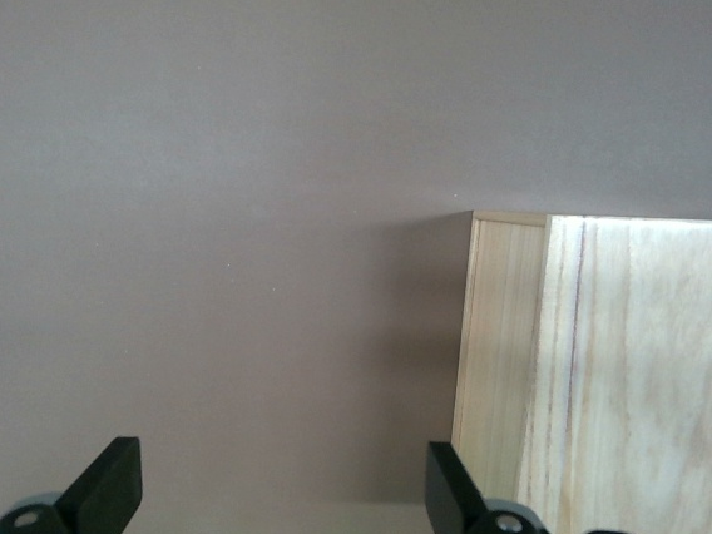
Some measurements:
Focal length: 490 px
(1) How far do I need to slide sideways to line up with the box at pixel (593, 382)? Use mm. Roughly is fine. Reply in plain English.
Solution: For the box at pixel (593, 382): 258 mm to the right.
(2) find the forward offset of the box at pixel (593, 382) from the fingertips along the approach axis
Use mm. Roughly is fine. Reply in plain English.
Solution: Something like 263 mm.
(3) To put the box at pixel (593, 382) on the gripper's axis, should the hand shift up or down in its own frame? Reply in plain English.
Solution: For pointing at the box at pixel (593, 382), the required vertical shift in the end effector's frame is down.
